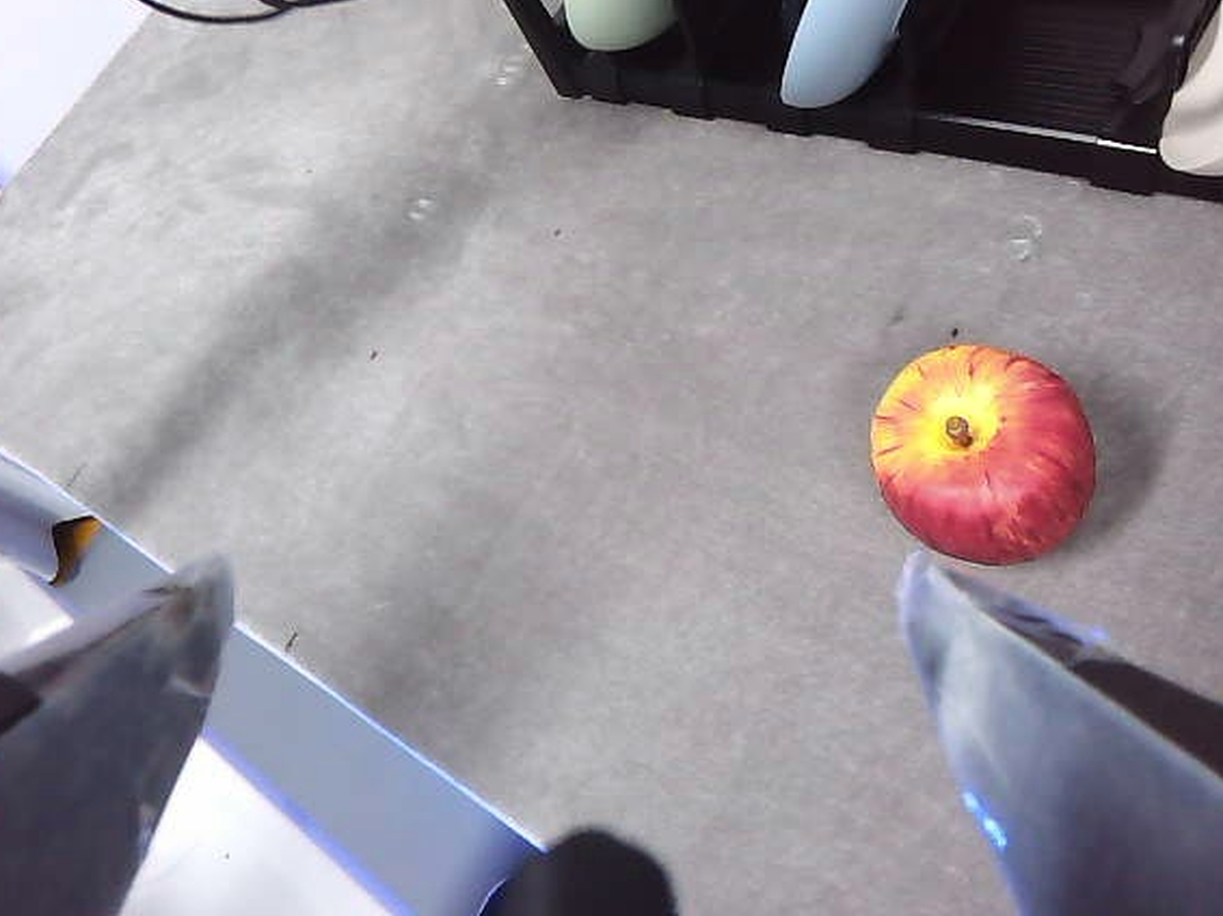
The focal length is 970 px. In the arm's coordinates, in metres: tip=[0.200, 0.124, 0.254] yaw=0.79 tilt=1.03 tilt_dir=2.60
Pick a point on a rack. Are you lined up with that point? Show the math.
Rack: pixel (1040, 57)
Going straight down, the gripper lands at: (843, 881)
Error right in the image ≈ 0.141 m
Error up in the image ≈ 0.327 m
Image right, in the arm's axes = (cos(yaw), sin(yaw)) = (cos(0.79), sin(0.79)) = (0.704, 0.710)
Image up, in the arm's axes = (-sin(yaw), cos(yaw)) = (-0.710, 0.704)
Move = error right × image right + error up × image up = 0.141 × (0.704, 0.710) + 0.327 × (-0.710, 0.704) = (-0.133, 0.330) m
Goal = tip + move = (0.200, 0.124) + (-0.133, 0.330) = (0.067, 0.454) m
Length of the move = √((-0.133)² + 0.330²) = 0.356 m
Lined up (within 0.02 m)? 0.356 ≥ 0.02, so no
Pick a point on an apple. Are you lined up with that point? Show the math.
Apple: pixel (982, 446)
Going straight down, the gripper lands at: (843, 881)
Error right in the image ≈ 0.071 m
Error up in the image ≈ 0.113 m
Image right, in the arm's axes = (cos(yaw), sin(yaw)) = (cos(0.79), sin(0.79)) = (0.704, 0.710)
Image up, in the arm's axes = (-sin(yaw), cos(yaw)) = (-0.710, 0.704)
Move = error right × image right + error up × image up = 0.071 × (0.704, 0.710) + 0.113 × (-0.710, 0.704) = (-0.030, 0.130) m
Goal = tip + move = (0.200, 0.124) + (-0.030, 0.130) = (0.170, 0.254) m
Length of the move = √((-0.030)² + 0.130²) = 0.133 m
Lined up (within 0.02 m)? 0.133 ≥ 0.02, so no
